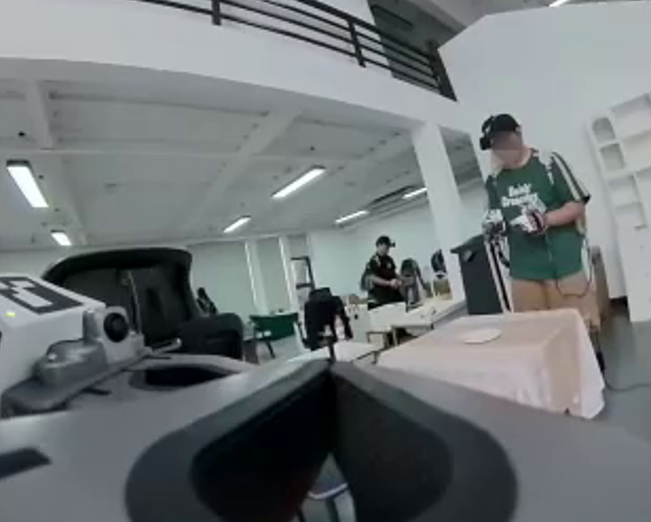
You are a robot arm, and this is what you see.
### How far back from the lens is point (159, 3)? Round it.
1.7 metres

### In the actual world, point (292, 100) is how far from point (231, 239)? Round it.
3.6 metres

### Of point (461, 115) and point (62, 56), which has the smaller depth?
point (62, 56)

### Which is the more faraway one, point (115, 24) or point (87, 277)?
point (115, 24)

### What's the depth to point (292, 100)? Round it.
2.2 metres

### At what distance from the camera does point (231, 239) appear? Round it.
5.5 metres

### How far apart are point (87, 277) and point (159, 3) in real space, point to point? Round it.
2.4 metres

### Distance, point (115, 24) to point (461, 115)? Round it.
3.5 metres

